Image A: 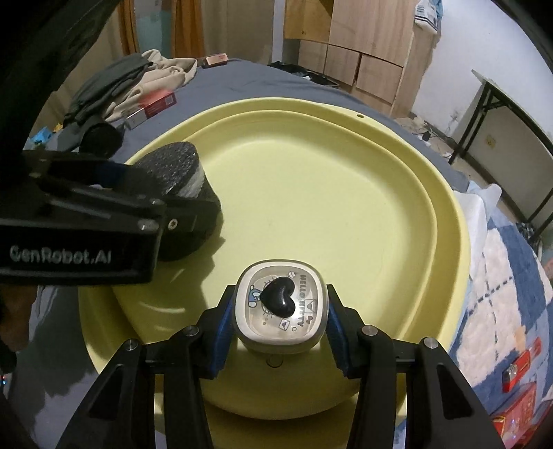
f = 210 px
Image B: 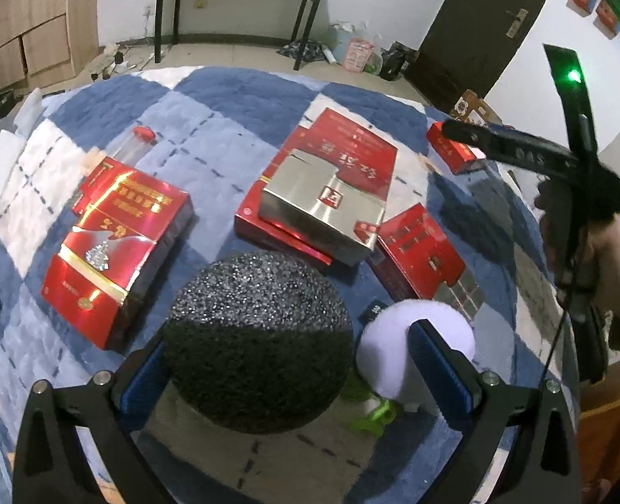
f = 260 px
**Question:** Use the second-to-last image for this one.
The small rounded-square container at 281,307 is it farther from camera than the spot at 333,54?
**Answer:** no

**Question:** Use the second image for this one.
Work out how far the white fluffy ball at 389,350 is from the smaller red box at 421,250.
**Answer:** about 66 mm

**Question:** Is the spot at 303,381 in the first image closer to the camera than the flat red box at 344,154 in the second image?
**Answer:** yes

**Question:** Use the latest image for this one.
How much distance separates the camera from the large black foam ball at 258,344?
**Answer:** about 79 mm

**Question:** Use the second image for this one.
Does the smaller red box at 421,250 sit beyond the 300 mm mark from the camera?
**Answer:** no

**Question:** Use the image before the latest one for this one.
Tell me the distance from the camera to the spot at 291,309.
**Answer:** about 92 mm

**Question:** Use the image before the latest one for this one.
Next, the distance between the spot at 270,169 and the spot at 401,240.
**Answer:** about 130 mm

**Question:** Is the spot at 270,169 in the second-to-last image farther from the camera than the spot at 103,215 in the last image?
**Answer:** yes

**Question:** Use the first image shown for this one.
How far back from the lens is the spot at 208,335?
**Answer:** about 75 mm

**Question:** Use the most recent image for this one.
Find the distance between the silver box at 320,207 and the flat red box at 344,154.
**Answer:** about 39 mm

